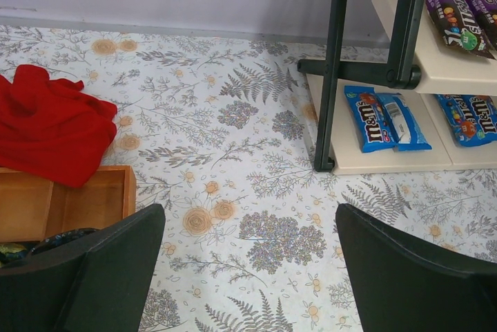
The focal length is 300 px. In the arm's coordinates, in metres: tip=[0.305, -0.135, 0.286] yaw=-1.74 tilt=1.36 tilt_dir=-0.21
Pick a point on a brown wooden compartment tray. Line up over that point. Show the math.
Brown wooden compartment tray: at (19, 207)
Spot straight below the gripper: (209, 279)
Error right in the image ≈ -0.247 m
Error up in the image ≈ 0.076 m
Image right, in the arm's axes = (cos(yaw), sin(yaw)) = (cos(-1.74), sin(-1.74)) = (-0.168, -0.986)
Image up, in the arm's axes = (-sin(yaw), cos(yaw)) = (0.986, -0.168)
Move = error right × image right + error up × image up = -0.247 × (-0.168, -0.986) + 0.076 × (0.986, -0.168) = (0.116, 0.231) m
Target = tip + move = (0.305, -0.135) + (0.116, 0.231) = (0.421, 0.096) m
Length of the move = √(0.116² + 0.231²) = 0.258 m
Lined up before moving (within 0.02 m)? 0.258 ≥ 0.02, so no
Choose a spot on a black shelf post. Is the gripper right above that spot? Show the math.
Black shelf post: at (395, 74)
Spot straight below the gripper: (209, 279)
Error right in the image ≈ 0.160 m
Error up in the image ≈ 0.175 m
Image right, in the arm's axes = (cos(yaw), sin(yaw)) = (cos(-1.74), sin(-1.74)) = (-0.168, -0.986)
Image up, in the arm's axes = (-sin(yaw), cos(yaw)) = (0.986, -0.168)
Move = error right × image right + error up × image up = 0.160 × (-0.168, -0.986) + 0.175 × (0.986, -0.168) = (0.146, -0.187) m
Target = tip + move = (0.305, -0.135) + (0.146, -0.187) = (0.451, -0.322) m
Length of the move = √(0.146² + (-0.187)²) = 0.237 m
Lined up (within 0.02 m)? 0.237 ≥ 0.02, so no
